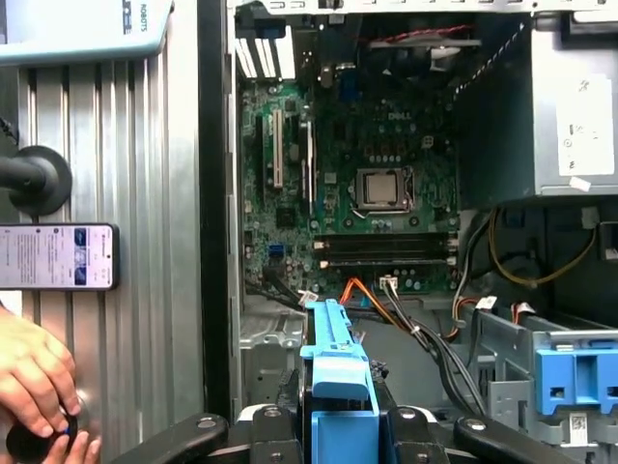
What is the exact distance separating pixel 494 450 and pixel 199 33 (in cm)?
30.4

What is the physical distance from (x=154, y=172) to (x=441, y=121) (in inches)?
13.41

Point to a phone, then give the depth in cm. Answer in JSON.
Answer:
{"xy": [57, 256], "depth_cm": 44.1}

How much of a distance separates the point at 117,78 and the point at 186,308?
0.945ft

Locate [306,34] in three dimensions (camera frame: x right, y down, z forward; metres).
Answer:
(-0.002, -0.173, 0.325)

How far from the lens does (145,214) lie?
452mm

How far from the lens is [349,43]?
1.096ft

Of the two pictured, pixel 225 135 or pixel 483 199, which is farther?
pixel 483 199

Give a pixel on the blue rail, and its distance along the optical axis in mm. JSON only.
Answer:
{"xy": [339, 371], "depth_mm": 126}

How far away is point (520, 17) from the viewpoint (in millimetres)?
296

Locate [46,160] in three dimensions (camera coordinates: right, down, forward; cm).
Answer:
(-31.1, -8.9, 44.8)

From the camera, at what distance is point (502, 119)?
1.133ft

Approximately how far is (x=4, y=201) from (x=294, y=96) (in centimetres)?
37.6

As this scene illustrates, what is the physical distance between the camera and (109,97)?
455 millimetres

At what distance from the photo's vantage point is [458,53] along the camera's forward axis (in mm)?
339

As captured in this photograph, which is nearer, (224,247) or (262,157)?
(224,247)

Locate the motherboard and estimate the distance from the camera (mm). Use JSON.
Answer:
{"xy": [378, 193], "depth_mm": 432}

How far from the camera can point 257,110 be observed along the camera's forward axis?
43.7 cm

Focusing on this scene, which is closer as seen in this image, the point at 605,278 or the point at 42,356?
the point at 605,278

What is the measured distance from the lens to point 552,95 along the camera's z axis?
0.295 m
